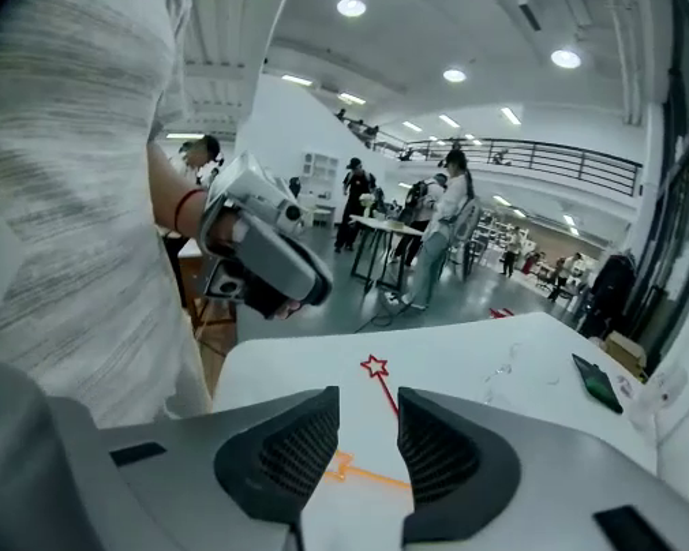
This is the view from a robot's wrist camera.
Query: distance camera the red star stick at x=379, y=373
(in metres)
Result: Roughly 0.29 m.
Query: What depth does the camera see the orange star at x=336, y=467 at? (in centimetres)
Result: I'd say 16 cm.
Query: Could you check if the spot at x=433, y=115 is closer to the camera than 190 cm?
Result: No.
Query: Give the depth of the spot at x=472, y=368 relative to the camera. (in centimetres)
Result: Roughly 32 cm.
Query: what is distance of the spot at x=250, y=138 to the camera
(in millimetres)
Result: Maybe 3761 mm.
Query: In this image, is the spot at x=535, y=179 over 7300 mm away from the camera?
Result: No.
